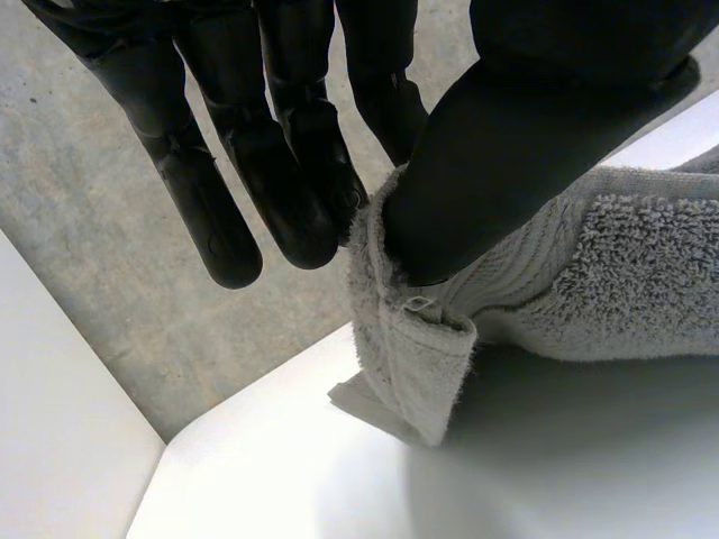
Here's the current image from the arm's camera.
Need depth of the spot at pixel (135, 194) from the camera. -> around 59.5 cm
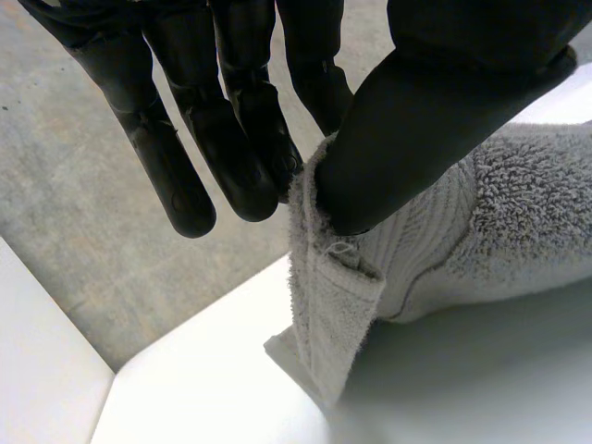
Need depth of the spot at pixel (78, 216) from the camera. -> around 63.4 cm
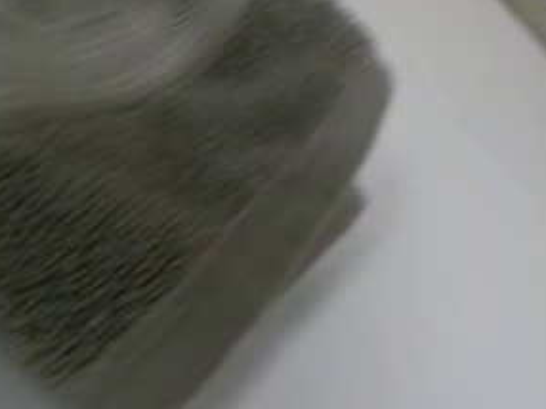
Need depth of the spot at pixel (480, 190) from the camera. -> around 39.0 cm
